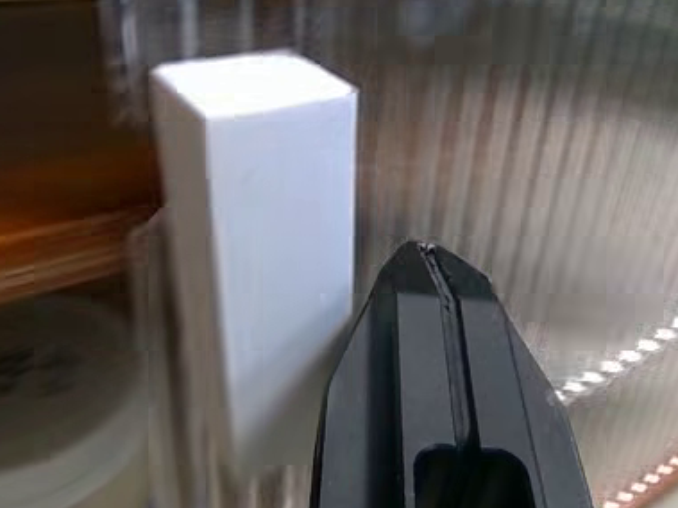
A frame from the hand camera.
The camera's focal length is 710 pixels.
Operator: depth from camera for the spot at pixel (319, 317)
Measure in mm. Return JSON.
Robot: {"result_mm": 89}
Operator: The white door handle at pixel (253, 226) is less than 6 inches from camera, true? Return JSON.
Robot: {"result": true}
